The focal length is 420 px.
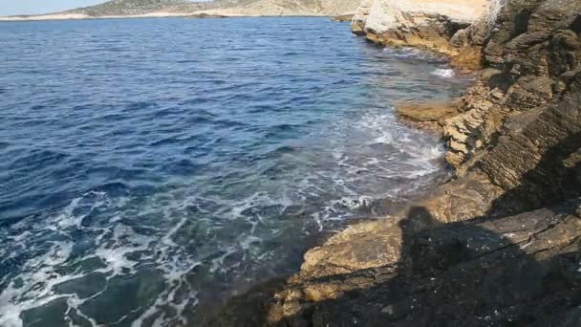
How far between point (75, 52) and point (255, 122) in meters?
34.9

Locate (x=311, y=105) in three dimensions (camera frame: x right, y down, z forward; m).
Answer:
(1.02, -2.86, 20.77)

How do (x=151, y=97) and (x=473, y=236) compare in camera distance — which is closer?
(x=473, y=236)

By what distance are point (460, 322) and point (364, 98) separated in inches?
709

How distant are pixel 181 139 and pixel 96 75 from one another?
55.7 feet

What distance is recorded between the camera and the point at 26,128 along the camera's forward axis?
1772 centimetres

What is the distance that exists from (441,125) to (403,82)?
905 centimetres

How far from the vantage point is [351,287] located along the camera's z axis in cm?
625

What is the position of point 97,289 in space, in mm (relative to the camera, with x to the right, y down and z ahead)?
(-3853, 2515, 8398)

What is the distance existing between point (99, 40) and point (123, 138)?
4950 centimetres

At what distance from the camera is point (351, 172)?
12.8 m

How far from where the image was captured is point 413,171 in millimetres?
12578

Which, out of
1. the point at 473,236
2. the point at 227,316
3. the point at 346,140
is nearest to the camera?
the point at 473,236

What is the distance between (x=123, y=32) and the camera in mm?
74875

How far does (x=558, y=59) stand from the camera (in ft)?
39.9

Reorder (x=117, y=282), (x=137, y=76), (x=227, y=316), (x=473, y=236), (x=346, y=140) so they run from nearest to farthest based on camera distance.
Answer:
1. (x=473, y=236)
2. (x=227, y=316)
3. (x=117, y=282)
4. (x=346, y=140)
5. (x=137, y=76)

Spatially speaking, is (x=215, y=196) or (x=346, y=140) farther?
(x=346, y=140)

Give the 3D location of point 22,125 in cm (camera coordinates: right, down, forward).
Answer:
(-1160, -163, 1816)

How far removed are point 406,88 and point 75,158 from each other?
54.4ft

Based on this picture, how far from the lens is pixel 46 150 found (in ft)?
50.4

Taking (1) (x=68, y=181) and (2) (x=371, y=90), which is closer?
(1) (x=68, y=181)

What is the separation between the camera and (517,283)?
4.66m

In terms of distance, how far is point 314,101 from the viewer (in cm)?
2152
